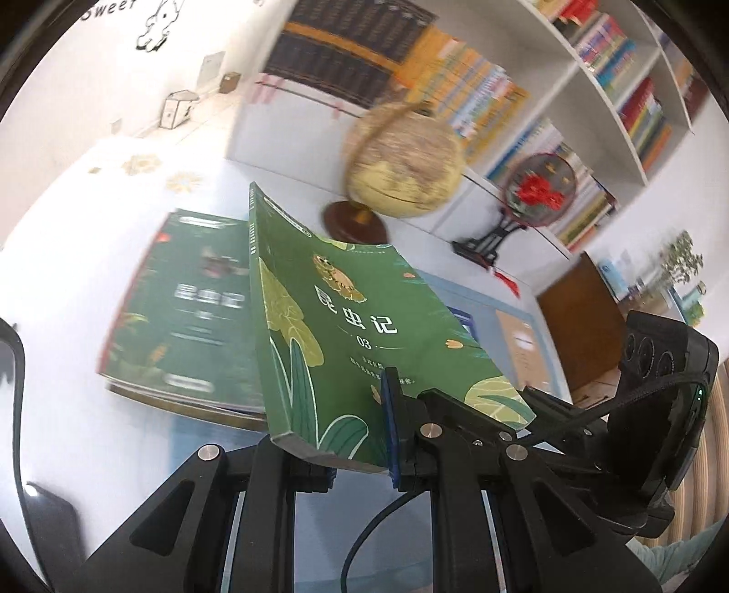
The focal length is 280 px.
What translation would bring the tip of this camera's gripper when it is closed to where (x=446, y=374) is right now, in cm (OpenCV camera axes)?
(5.2, 0.8, 3.1)

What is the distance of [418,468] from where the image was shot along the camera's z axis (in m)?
0.07

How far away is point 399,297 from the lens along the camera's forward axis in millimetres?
222

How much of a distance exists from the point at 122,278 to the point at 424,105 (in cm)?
44.9

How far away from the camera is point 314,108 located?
40.0cm

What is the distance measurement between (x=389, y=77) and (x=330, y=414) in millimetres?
528

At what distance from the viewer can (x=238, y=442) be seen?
8.55 inches

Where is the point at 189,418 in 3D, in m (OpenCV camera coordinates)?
(-0.158, 0.105, 0.206)

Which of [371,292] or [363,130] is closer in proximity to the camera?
[371,292]

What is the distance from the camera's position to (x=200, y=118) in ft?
6.15

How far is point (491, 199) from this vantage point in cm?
56.7

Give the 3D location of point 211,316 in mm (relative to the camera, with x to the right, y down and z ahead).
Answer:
(-133, 11, 224)

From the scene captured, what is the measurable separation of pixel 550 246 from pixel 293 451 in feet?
2.86

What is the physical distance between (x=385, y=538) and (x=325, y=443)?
25.2cm

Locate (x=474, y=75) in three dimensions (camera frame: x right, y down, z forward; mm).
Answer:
(221, -444, 373)

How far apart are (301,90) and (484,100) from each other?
0.36 metres

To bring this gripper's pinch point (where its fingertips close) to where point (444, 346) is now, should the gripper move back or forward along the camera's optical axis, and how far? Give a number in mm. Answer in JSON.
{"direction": "forward", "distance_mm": 51}

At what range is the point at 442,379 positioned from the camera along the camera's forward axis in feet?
0.52

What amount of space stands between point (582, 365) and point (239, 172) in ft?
3.31

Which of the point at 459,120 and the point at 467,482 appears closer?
the point at 467,482

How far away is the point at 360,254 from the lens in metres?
0.26

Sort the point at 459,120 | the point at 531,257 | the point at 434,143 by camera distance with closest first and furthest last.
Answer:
the point at 434,143
the point at 459,120
the point at 531,257

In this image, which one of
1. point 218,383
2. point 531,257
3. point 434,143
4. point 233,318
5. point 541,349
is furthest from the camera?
point 531,257

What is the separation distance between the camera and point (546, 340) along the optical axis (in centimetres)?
67.8

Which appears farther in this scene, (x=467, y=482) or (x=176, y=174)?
(x=176, y=174)

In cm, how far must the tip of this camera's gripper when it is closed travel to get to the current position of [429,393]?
3.5

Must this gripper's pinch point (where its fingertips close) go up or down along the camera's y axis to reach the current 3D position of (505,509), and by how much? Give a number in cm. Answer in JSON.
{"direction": "down", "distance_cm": 2.1}
